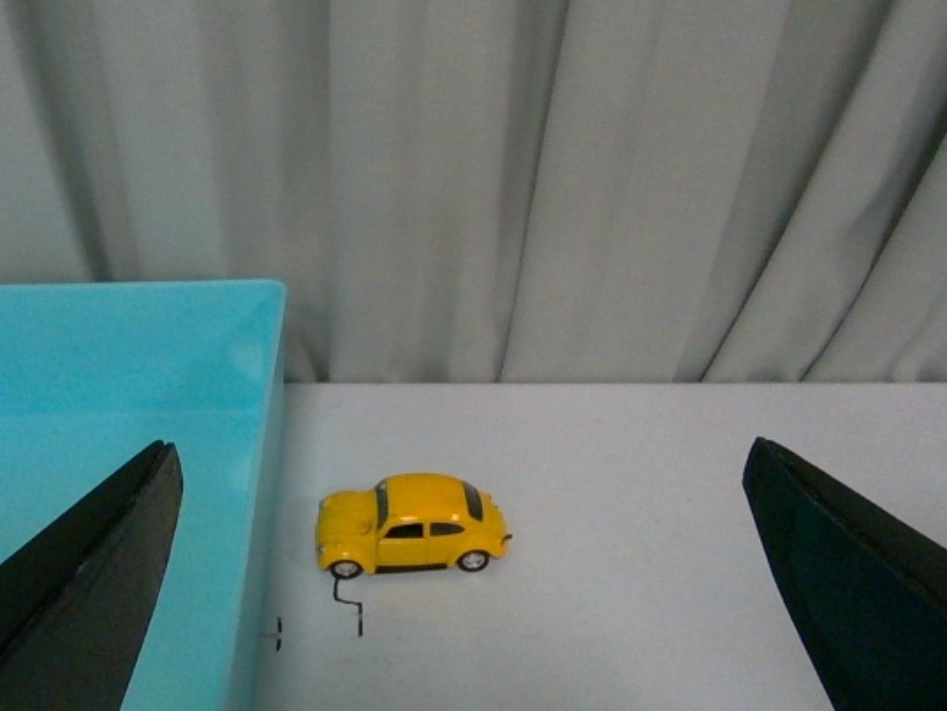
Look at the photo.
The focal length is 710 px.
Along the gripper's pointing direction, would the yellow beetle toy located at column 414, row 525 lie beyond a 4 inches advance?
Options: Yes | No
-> Yes
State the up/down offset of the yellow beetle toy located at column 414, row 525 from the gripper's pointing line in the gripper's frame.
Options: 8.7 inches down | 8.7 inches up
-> 8.7 inches down
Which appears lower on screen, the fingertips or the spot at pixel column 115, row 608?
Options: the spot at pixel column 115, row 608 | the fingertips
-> the spot at pixel column 115, row 608
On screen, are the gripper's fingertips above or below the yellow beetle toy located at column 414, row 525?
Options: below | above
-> above
